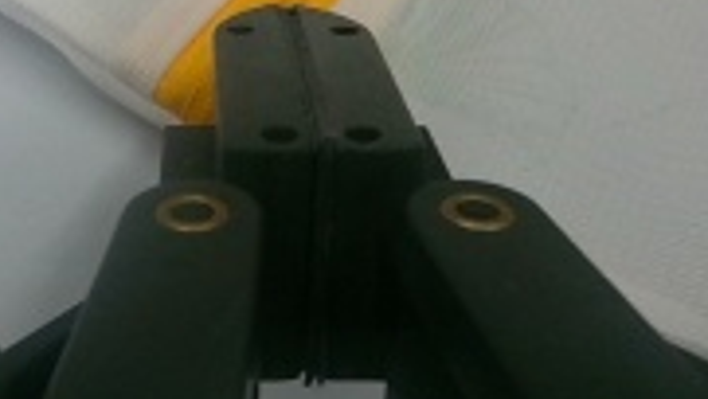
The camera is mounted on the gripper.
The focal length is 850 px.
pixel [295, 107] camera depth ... 9 centimeters.
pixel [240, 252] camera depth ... 7 centimeters.
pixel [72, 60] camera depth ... 12 centimeters.
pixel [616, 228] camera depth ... 13 centimeters.
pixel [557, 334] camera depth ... 6 centimeters.
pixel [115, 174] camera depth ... 12 centimeters.
